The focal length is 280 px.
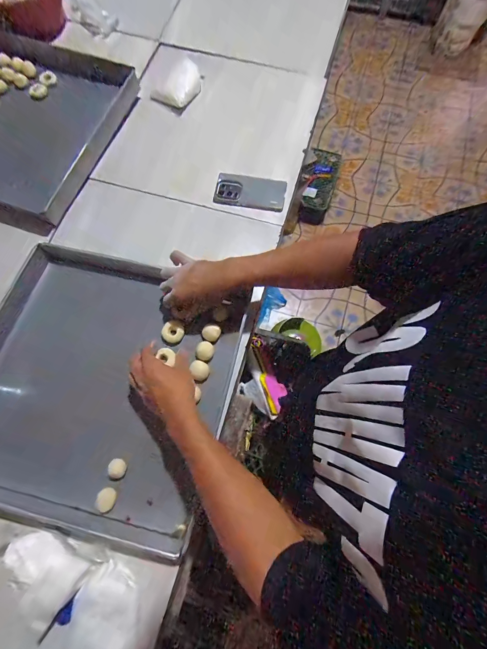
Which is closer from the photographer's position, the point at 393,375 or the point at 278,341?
the point at 393,375

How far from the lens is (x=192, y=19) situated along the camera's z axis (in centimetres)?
87.5

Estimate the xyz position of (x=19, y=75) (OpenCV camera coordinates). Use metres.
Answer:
(-0.590, -0.657, 0.726)

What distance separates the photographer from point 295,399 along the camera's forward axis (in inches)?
25.43

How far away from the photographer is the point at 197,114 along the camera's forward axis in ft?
2.296

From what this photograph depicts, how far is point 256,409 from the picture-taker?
2.140 ft

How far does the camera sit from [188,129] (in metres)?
0.732

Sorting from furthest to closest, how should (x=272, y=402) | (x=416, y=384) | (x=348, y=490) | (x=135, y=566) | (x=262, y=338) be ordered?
1. (x=262, y=338)
2. (x=272, y=402)
3. (x=135, y=566)
4. (x=348, y=490)
5. (x=416, y=384)

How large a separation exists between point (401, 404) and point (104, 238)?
72.4 cm

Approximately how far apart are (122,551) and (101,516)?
6.2 centimetres

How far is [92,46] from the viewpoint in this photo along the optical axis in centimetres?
78.0

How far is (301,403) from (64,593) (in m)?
0.505

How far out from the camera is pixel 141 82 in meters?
0.688

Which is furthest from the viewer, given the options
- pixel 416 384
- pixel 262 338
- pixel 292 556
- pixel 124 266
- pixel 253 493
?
pixel 262 338

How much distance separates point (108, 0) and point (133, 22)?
3.38 inches

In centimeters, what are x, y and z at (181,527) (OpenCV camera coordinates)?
(-10.4, 34.1, 46.3)

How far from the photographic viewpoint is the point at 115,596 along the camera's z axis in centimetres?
40.7

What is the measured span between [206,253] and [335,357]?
41.7 cm

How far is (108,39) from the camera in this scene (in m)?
0.757

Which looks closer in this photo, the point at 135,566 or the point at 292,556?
the point at 292,556

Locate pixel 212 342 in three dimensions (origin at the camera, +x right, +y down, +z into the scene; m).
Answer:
(-0.059, 0.036, 0.536)

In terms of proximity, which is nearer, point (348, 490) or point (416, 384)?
point (416, 384)

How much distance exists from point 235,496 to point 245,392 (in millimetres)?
302
